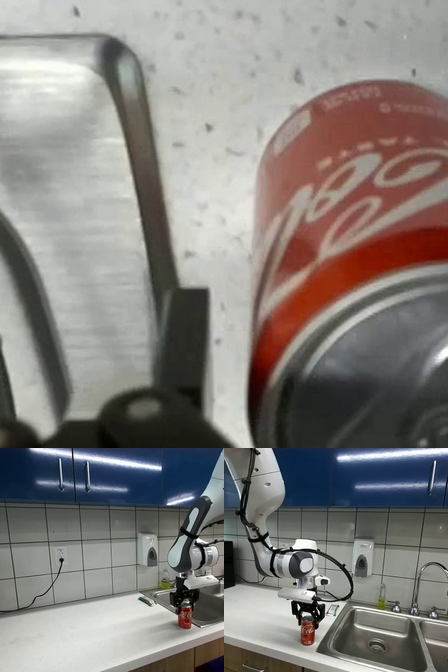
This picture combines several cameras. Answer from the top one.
Prompt: Can you tell if the point at 83,287 is closer to the camera than the point at 309,358?
Response: Nope.

Prompt: Need the farther of the point at 423,432 and the sink near 48,121 from the camera. Reply in plain English.
Response: Probably the sink near 48,121.

Prompt: Distance from camera to the point at 421,83 minus distance to the point at 349,409: what is it? Reply in plain English.
Response: Approximately 8.1 cm.

Prompt: depth of the point at 425,3
Reply in plain English.
Response: About 21.1 cm from the camera.

Prompt: Estimate the distance that separates the sink near 48,121 and the point at 309,358. Reply in plain English.
Response: 11.0 cm or so.

Prompt: Distance between the point at 372,77 and the point at 349,409 please
Reply in plain English.
Response: Just about 10.2 cm.

Prompt: Report the depth value at the point at 372,77. Reply in plain English.
Response: It's roughly 21.8 cm from the lens.

